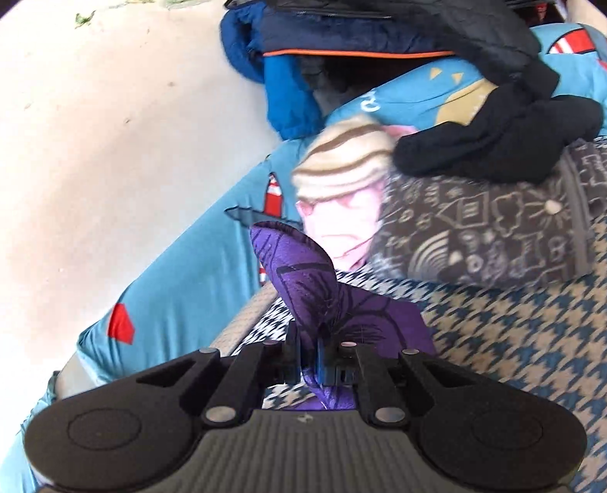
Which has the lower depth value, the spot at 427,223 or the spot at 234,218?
the spot at 427,223
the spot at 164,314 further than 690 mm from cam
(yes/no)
no
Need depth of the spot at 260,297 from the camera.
461 mm
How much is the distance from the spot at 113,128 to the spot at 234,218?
327 mm
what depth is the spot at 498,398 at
51 mm
